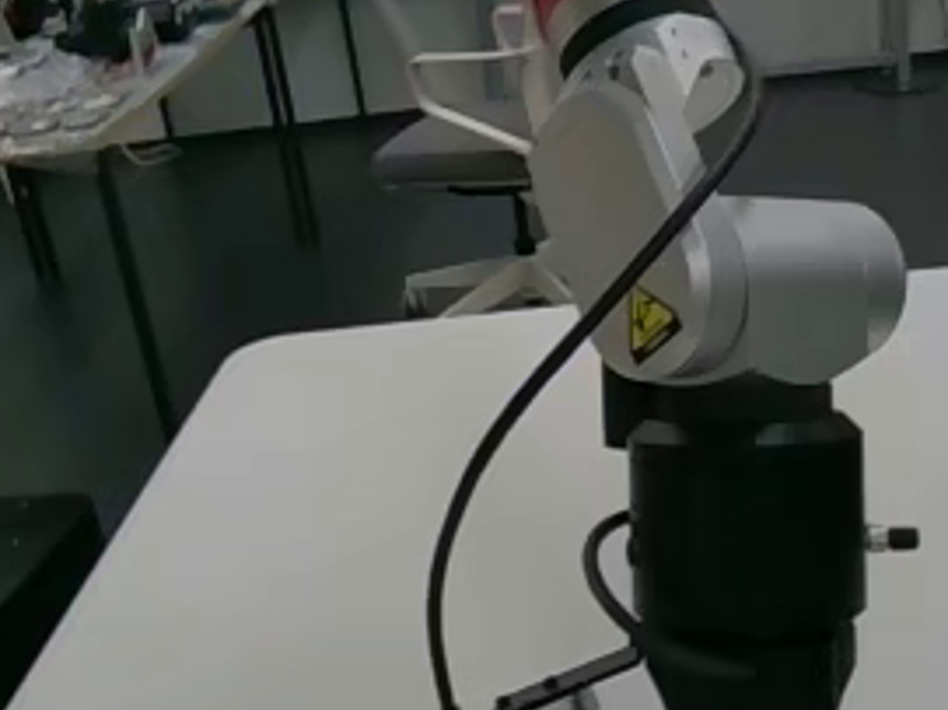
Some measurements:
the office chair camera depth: 2652 millimeters
